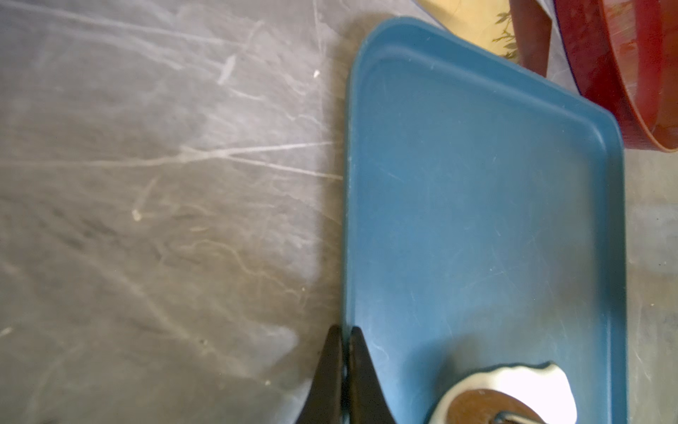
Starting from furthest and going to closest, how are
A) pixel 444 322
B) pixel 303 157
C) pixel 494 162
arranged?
pixel 494 162, pixel 444 322, pixel 303 157

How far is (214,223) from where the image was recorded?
8.0cm

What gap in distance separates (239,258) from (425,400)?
0.11 m

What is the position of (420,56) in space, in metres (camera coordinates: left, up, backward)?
(-0.041, 0.072, -0.122)

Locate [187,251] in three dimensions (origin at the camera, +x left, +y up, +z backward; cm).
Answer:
(5.0, -1.4, -7.7)

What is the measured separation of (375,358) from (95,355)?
9.6cm

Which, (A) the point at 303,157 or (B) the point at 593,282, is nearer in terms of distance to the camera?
(A) the point at 303,157

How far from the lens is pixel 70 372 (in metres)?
0.07

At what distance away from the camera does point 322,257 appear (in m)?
0.10

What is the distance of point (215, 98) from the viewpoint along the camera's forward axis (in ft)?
0.27

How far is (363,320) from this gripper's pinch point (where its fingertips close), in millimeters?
12

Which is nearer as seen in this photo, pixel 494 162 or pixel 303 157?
pixel 303 157

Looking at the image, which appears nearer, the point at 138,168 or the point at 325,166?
the point at 138,168

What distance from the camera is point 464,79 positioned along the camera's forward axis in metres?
0.14

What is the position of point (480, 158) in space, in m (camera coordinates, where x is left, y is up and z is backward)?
(-0.081, 0.025, -0.137)

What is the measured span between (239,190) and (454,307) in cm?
11.7

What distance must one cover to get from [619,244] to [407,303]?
0.760ft

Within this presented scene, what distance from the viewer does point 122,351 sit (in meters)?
0.07

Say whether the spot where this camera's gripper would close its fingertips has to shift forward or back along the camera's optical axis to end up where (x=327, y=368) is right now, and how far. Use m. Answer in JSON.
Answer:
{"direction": "back", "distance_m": 0.024}

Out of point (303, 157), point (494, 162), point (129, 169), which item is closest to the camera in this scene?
point (129, 169)

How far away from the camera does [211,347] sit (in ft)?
0.26

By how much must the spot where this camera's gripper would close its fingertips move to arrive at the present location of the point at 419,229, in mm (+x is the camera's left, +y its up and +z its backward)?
(-39, 39, -21)

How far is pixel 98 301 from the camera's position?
0.07 meters

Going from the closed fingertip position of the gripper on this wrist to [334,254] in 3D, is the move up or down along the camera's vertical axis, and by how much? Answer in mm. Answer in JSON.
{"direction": "up", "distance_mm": 31}

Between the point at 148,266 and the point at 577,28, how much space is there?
30.4 cm

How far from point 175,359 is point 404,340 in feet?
0.30

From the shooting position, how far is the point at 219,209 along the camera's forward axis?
0.266 ft
